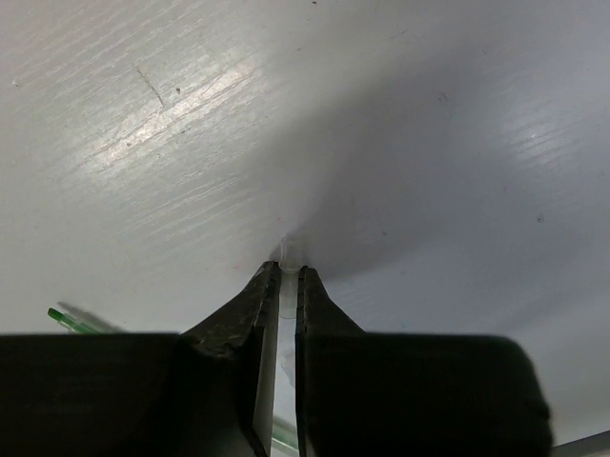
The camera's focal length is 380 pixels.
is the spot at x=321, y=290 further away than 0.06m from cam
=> Yes
